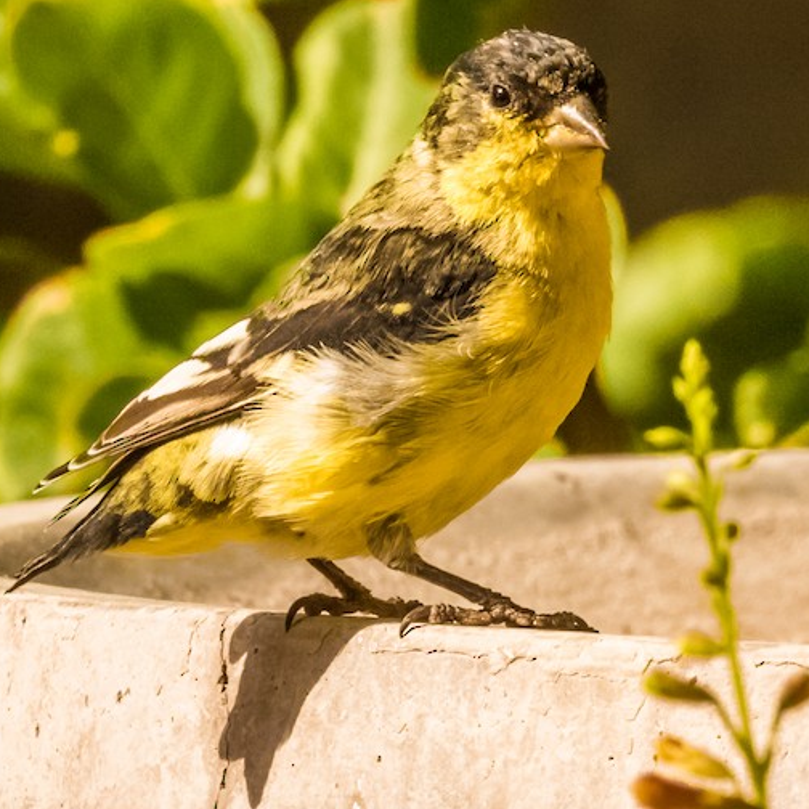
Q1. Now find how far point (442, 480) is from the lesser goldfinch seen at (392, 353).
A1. 1.7 centimeters

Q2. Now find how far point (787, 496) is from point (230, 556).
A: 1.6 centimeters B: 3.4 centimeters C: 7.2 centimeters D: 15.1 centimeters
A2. C

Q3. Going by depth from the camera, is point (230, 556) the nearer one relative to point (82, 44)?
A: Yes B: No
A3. A

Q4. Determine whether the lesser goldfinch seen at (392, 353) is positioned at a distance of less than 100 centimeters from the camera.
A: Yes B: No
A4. A

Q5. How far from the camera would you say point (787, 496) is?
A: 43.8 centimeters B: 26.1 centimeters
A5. A

